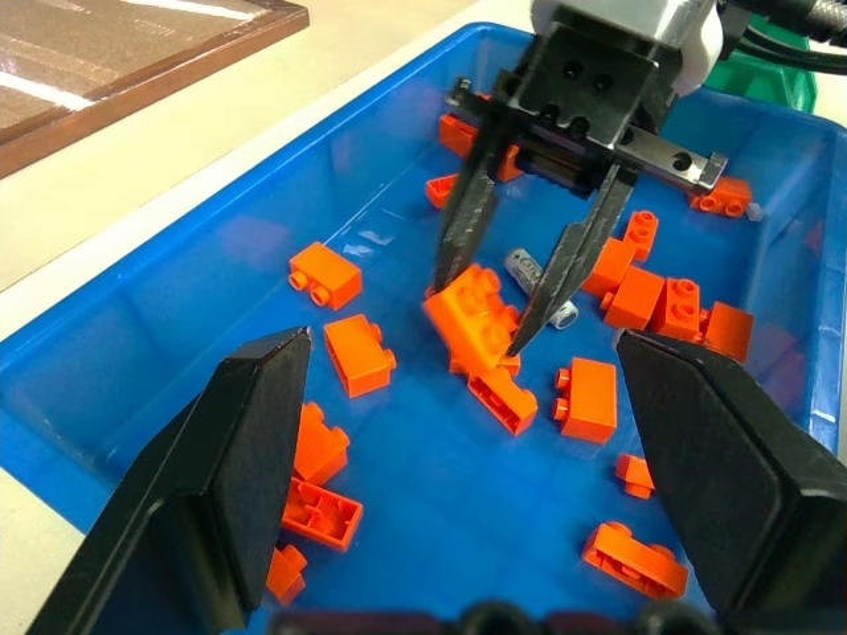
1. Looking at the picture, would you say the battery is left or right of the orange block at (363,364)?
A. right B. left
A.
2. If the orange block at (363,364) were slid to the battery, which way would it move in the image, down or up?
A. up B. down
A.
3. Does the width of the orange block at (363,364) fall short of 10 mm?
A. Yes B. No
B.
